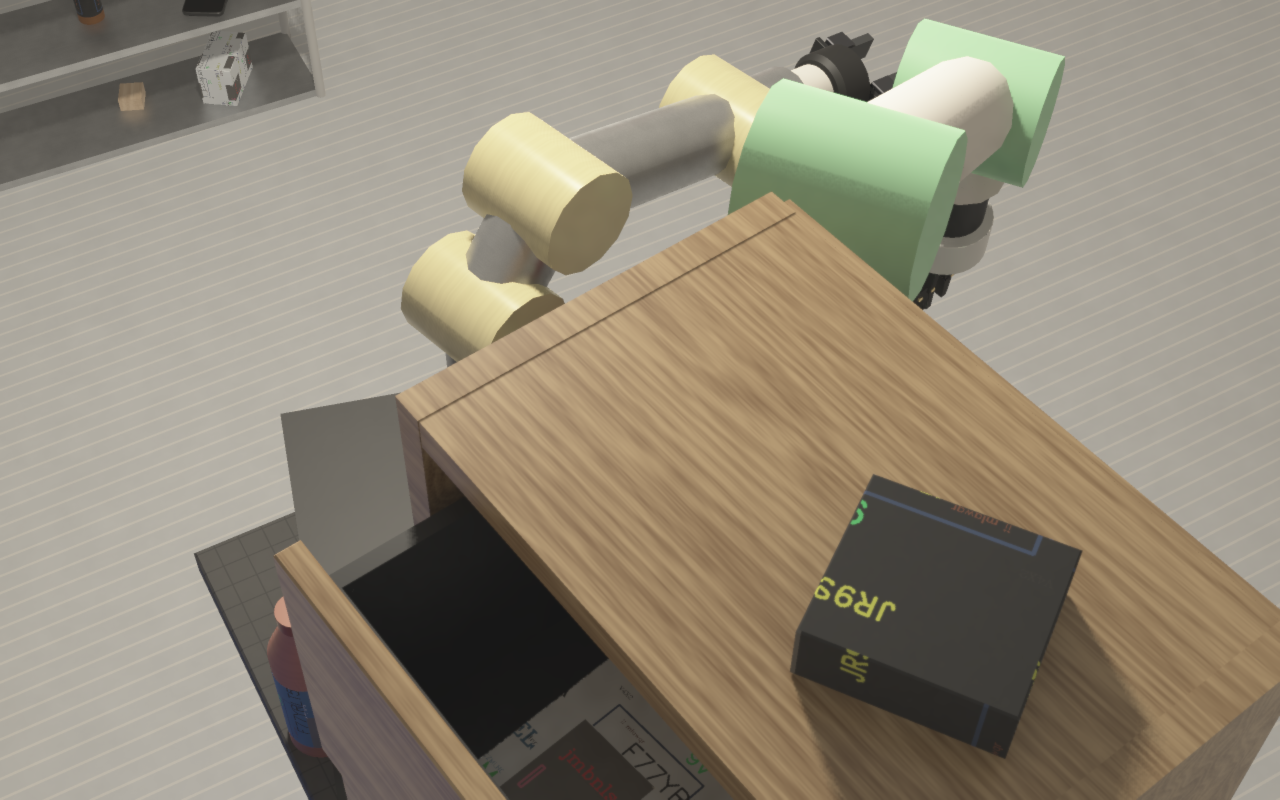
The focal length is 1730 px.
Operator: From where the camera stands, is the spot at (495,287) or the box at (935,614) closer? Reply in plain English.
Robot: The closer one is the box at (935,614).
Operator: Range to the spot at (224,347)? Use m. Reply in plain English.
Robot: The camera is 2.74 meters from the spot at (224,347).
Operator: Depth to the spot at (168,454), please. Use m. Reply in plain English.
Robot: The camera is 2.60 meters from the spot at (168,454).
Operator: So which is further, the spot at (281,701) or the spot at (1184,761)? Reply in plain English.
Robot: The farther one is the spot at (281,701).
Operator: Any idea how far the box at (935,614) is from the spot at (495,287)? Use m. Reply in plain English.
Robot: Around 0.83 meters, point to point.
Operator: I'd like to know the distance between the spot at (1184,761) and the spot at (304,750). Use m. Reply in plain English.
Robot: Straight line: 0.89 meters.
